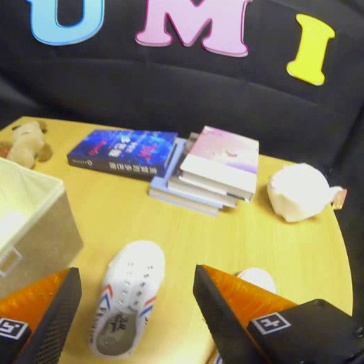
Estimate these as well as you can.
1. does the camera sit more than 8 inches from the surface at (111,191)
Yep
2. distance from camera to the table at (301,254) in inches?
16.6 inches
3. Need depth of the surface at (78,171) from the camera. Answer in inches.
21.4 inches
